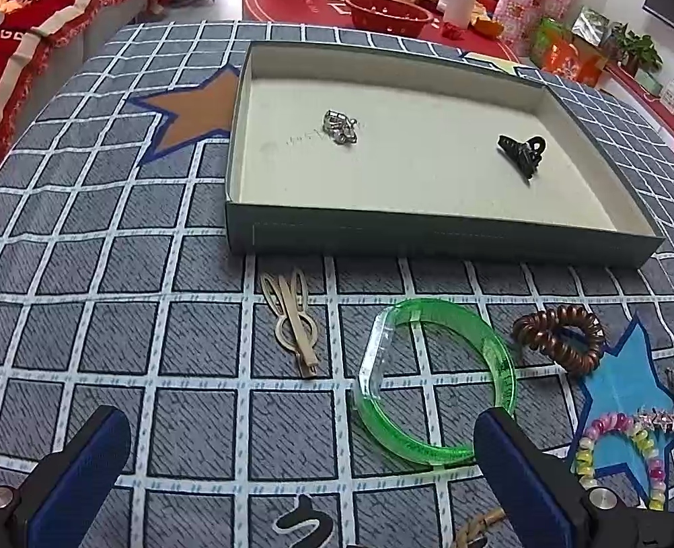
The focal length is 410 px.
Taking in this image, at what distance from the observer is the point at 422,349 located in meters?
0.187

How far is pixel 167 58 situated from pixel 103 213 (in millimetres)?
230

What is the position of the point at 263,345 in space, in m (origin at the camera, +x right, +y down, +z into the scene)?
(-0.032, 0.031, 0.176)

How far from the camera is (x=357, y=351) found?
18.2cm

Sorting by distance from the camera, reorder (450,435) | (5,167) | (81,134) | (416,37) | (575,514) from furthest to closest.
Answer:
(416,37), (81,134), (5,167), (450,435), (575,514)

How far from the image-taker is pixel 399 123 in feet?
0.996

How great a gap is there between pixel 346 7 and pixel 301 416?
1052 mm

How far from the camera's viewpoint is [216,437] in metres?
0.148

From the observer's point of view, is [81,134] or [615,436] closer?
[615,436]

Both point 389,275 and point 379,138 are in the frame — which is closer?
point 389,275

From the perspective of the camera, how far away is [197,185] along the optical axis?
0.770ft

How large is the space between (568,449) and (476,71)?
12.79 inches

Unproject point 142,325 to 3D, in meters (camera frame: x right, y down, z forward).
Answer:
(-0.088, 0.023, 0.173)

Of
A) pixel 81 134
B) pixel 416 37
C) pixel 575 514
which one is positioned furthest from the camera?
pixel 416 37

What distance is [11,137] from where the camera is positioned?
0.708 meters

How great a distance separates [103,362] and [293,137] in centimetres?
18.8

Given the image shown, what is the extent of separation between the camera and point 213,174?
242 millimetres

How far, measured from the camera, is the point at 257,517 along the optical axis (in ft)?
0.430

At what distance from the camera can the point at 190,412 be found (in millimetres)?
153

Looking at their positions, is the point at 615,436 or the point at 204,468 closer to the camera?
the point at 204,468

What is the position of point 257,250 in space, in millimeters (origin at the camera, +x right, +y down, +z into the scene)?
(-39, -12, 204)

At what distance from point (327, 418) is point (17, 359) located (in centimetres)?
14.9

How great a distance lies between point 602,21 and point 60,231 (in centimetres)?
294.8
